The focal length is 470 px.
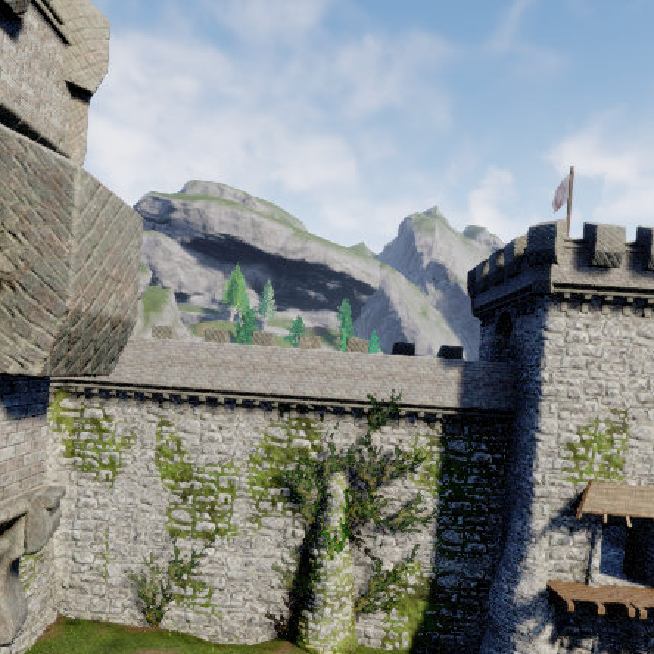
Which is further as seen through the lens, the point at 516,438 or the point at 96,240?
the point at 516,438

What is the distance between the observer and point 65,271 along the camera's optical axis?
397 centimetres

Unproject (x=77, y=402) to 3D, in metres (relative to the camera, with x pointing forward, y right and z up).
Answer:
(25.93, -13.97, -4.38)

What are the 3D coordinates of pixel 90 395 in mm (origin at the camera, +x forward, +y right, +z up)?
(25965, -13225, -3969)

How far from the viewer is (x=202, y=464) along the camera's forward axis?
25536mm

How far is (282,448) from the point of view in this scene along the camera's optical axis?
25.6 meters

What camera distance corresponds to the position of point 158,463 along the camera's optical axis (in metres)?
25.6

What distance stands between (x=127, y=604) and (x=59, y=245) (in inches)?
1098

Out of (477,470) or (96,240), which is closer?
(96,240)

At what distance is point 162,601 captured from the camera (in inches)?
969

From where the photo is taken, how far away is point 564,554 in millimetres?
22018

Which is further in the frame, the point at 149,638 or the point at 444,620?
the point at 444,620

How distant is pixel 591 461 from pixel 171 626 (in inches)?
941

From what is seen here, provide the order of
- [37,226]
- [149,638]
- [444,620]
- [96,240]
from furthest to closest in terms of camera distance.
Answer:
[444,620] > [149,638] > [96,240] > [37,226]

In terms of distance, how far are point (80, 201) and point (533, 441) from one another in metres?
23.3

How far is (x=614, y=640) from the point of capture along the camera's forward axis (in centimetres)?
2183

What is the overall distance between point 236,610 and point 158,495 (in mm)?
7740

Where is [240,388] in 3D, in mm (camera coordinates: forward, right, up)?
(25432, -4716, -3476)

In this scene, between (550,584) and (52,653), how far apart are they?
24.1 meters

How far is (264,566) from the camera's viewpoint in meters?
24.9

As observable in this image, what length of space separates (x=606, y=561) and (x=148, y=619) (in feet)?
83.7

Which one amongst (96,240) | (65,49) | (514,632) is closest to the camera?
(96,240)

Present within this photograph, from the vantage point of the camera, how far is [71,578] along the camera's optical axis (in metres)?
25.0
